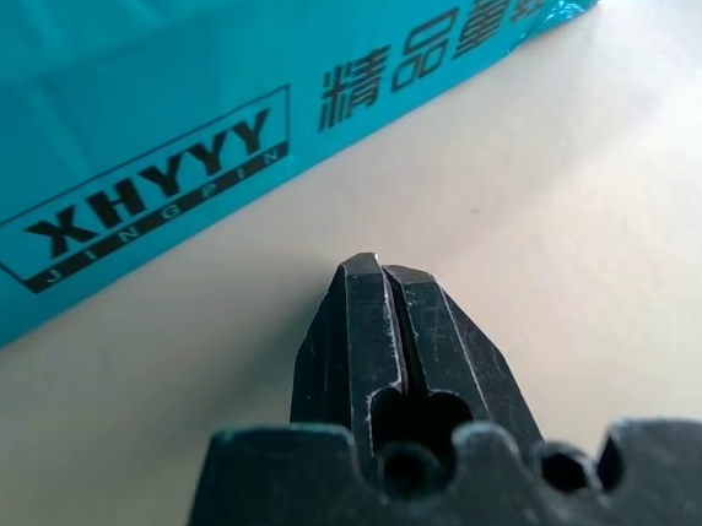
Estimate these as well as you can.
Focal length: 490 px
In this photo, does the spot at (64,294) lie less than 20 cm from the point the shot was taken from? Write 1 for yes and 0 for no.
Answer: 1
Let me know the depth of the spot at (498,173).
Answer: 13.0 cm
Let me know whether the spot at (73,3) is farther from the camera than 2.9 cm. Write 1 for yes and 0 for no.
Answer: 1
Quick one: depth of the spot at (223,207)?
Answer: 10.5 cm
